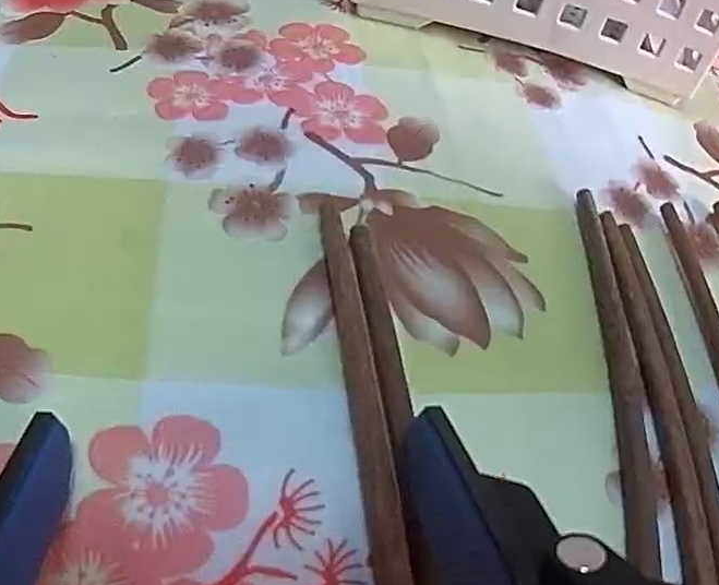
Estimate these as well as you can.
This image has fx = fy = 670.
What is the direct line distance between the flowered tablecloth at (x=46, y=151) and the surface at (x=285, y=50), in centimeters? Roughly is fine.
Around 9cm, point to point.
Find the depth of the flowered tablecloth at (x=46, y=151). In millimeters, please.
I'd say 163mm.
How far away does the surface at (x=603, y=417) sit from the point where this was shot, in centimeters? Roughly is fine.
I'd estimate 15cm.
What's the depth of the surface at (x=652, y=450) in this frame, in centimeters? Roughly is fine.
Its depth is about 15cm.
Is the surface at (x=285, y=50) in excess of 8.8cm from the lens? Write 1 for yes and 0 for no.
1
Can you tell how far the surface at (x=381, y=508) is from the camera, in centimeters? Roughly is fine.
That's 13cm.
